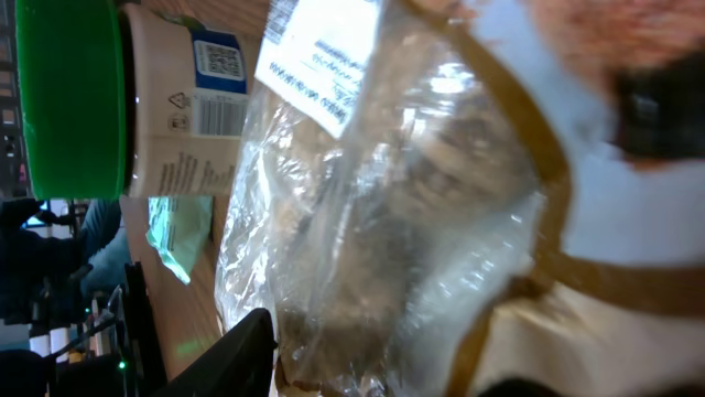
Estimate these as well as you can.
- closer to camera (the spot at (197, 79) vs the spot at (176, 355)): spot at (197, 79)
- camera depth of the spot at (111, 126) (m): 0.101
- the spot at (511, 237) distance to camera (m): 0.070
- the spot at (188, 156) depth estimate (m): 0.119
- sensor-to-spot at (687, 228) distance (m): 0.050
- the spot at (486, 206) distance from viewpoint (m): 0.074
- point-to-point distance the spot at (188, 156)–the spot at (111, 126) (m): 0.024
